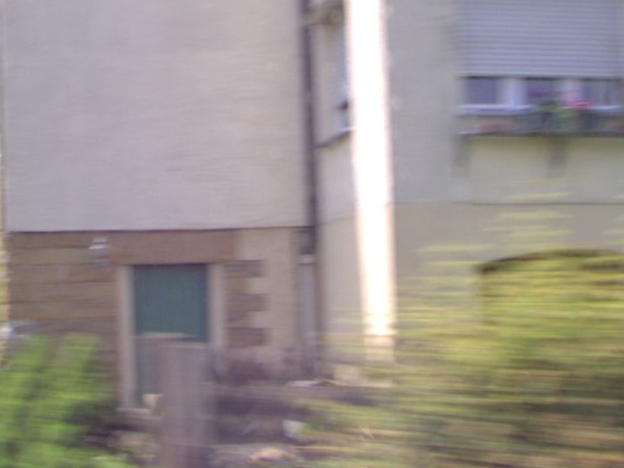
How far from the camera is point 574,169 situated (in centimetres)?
984

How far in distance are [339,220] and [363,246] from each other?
0.78 metres

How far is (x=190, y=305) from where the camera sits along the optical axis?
10862mm

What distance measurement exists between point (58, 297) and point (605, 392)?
8318 mm

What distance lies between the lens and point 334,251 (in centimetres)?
1064

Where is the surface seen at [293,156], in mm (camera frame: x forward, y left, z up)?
(11113, 250, 877)

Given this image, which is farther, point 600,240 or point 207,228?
point 207,228

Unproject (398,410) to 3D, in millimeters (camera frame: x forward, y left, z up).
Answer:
(7927, -703, -1439)

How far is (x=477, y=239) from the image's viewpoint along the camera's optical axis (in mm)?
9439

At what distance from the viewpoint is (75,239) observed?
1025 cm

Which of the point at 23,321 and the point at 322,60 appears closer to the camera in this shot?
the point at 23,321

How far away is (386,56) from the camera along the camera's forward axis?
932cm

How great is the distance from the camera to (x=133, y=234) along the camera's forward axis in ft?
34.3

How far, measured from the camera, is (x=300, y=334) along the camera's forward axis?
11.0 metres

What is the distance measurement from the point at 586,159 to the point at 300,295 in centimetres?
342

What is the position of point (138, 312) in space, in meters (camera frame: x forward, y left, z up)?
(10.67, 2.04, -0.88)

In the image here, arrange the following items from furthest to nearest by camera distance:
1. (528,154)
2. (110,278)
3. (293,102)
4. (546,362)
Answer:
(293,102)
(110,278)
(528,154)
(546,362)

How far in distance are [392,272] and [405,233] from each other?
39 cm

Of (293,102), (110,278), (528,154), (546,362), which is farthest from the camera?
(293,102)

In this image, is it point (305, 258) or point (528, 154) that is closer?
point (528, 154)

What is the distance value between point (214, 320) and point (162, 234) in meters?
1.16

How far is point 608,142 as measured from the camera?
393 inches

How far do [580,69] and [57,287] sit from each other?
604 cm
